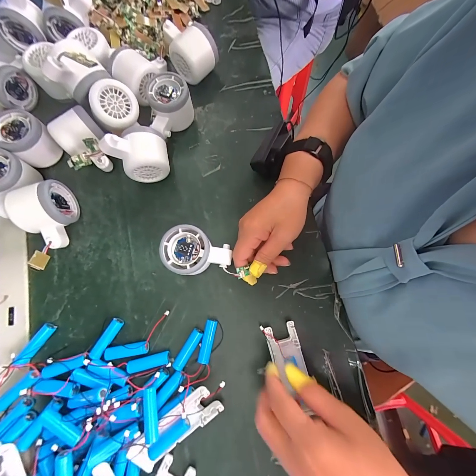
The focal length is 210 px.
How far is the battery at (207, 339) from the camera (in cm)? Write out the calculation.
Edge pixels: (212, 319), (202, 364)
Real span ≈ 5.9 cm
Span in the image = √((212 − 202)² + (364 − 319)²) = 46 px
Distance = focal length × real span ÷ span in the image = 210 × 5.9 ÷ 46 = 26.9 cm
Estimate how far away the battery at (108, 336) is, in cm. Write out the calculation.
Edge pixels: (120, 319), (91, 359)
Real span ≈ 6.3 cm
Span in the image = √((120 − 91)² + (359 − 319)²) = 49 px
Distance = focal length × real span ÷ span in the image = 210 × 6.3 ÷ 49 = 27.0 cm
